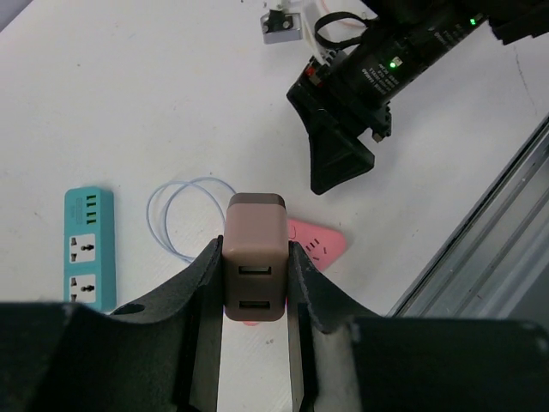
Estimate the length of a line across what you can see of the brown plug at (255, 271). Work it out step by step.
True size: about 5.5 cm
Opposite edges: (255, 193), (255, 321)
Size in pixels = 321 - 193 = 128 px
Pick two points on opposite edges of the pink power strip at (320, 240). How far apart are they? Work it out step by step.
True size: about 6.0 cm
Opposite edges: (301, 220), (337, 258)
Size in pixels = sqrt((337 - 301)^2 + (258 - 220)^2) = 52 px
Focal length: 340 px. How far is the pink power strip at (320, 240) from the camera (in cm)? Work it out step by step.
Depth = focal length * true size / size in pixels = 340 * 6.0 / 52 = 39.2 cm
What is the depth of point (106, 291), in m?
0.410
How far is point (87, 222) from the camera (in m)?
0.417
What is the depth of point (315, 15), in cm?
47.3
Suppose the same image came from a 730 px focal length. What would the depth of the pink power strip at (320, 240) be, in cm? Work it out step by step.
Depth = focal length * true size / size in pixels = 730 * 6.0 / 52 = 84.2 cm
